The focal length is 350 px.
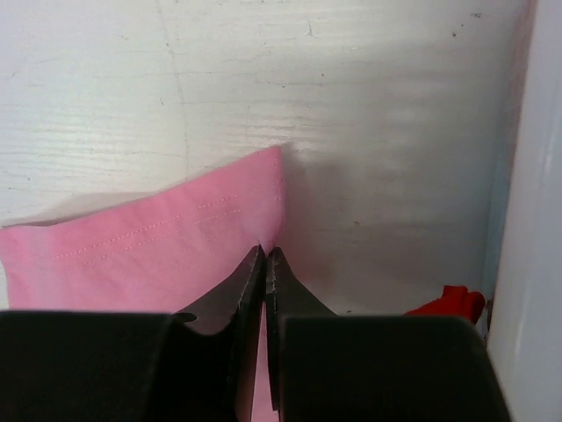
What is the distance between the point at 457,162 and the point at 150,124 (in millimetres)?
140

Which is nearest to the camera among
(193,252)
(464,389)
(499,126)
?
(464,389)

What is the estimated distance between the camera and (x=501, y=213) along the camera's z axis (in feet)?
0.470

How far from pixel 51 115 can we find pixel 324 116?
0.135m

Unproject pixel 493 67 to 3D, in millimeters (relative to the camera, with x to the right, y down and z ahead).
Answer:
(84, -59, 135)

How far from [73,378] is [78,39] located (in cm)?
17.7

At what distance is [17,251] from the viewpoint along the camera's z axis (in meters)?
0.190

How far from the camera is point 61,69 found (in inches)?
6.42

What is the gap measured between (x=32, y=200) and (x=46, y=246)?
2.5 cm

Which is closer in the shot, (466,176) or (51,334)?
(51,334)

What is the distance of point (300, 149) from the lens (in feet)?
0.505

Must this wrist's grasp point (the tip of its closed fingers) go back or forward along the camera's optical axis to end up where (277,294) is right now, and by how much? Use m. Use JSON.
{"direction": "back", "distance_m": 0.056}

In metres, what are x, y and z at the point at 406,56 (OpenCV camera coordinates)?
(0.051, -0.065, 0.139)

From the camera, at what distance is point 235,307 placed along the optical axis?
83 mm

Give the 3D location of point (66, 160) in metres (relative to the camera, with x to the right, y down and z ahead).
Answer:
(-0.110, -0.028, 0.174)

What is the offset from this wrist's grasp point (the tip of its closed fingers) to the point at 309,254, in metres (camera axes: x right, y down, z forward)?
(0.020, 0.002, 0.015)

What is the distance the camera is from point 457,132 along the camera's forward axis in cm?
14.2

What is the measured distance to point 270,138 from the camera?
0.509 feet

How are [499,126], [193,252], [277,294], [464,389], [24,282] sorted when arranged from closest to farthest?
[464,389]
[277,294]
[499,126]
[193,252]
[24,282]

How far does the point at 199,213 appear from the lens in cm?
16.4

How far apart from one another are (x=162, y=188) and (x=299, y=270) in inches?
3.08

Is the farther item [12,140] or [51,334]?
[12,140]

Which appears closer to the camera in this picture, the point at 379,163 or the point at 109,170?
the point at 379,163

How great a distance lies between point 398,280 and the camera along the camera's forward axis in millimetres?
161

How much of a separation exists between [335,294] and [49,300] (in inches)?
6.26

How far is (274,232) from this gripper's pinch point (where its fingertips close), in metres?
0.012

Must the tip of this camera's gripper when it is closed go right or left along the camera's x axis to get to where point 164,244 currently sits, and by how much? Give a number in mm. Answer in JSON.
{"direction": "left", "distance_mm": 52}
